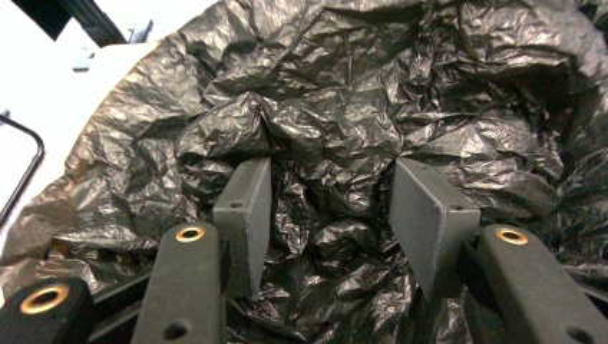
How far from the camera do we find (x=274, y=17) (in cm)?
12.8

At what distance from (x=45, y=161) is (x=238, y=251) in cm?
149.8

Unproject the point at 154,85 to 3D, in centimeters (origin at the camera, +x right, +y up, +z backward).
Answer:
(-5.4, 3.1, -11.2)

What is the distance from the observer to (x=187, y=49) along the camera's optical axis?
0.401ft

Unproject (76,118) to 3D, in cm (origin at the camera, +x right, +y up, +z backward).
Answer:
(-35.7, 8.4, -48.7)

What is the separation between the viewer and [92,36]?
52.61 inches

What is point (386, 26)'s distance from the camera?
122mm

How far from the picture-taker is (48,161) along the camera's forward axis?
1.201m

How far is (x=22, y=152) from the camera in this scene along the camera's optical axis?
1230 mm

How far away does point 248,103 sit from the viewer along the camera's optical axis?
10.6 cm

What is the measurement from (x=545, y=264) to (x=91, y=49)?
178.3 centimetres

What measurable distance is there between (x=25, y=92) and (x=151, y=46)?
4.234 ft

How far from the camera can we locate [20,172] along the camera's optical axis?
1.190 m

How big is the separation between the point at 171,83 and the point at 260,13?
0.160 ft

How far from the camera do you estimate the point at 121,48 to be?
21.23 inches

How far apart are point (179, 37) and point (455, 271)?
0.419ft

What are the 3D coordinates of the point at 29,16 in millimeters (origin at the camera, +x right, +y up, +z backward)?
(-1007, 573, -1140)
